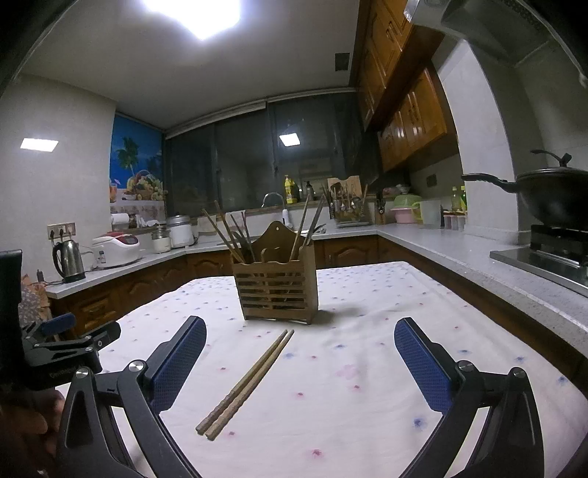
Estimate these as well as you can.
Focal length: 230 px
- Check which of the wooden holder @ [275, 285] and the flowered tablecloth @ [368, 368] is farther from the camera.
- the wooden holder
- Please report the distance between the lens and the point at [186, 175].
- ~228.7 cm
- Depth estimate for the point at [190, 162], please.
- ~226.1 cm
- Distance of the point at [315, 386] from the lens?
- ~22.6 cm
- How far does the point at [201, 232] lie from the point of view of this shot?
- ~215.8 cm
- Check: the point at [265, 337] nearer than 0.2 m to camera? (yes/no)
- no
